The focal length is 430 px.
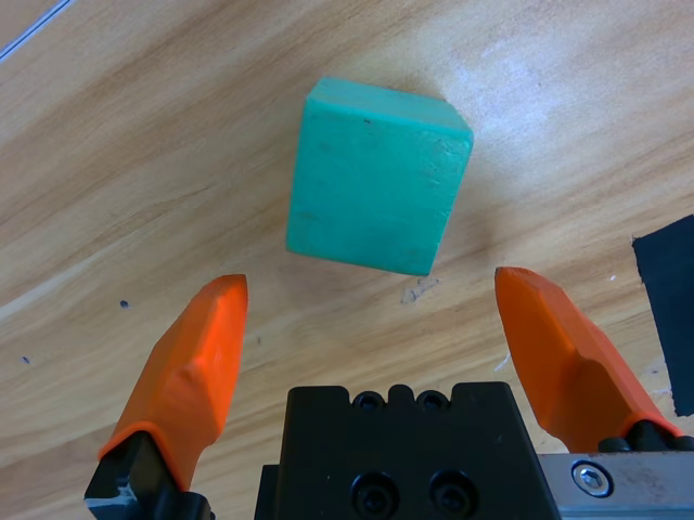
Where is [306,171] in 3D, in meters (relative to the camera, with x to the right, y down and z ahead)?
(-0.010, -0.022, 0.103)

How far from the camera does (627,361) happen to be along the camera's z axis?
17.9cm

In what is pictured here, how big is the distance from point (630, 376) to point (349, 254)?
0.07 meters

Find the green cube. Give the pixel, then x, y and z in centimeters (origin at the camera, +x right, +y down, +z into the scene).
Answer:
(378,179), at (0.8, -2.0, 10.3)

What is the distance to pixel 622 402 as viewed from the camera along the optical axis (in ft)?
0.28

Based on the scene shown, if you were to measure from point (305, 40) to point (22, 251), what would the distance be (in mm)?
139

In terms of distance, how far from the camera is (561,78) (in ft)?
0.41

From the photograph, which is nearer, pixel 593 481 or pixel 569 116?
pixel 593 481

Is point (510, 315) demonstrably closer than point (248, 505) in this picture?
Yes

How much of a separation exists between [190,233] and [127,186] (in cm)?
2.7

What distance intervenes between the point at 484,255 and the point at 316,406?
0.10m

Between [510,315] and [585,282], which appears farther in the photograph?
[585,282]

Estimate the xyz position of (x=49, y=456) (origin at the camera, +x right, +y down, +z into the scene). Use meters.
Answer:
(-0.166, 0.109, 0.236)

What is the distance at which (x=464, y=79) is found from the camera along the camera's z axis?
0.419 feet

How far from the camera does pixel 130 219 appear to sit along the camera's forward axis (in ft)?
0.52

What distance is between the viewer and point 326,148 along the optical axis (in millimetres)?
100

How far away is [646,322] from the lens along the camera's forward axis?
16.8cm

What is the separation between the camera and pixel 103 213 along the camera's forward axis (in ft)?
0.52
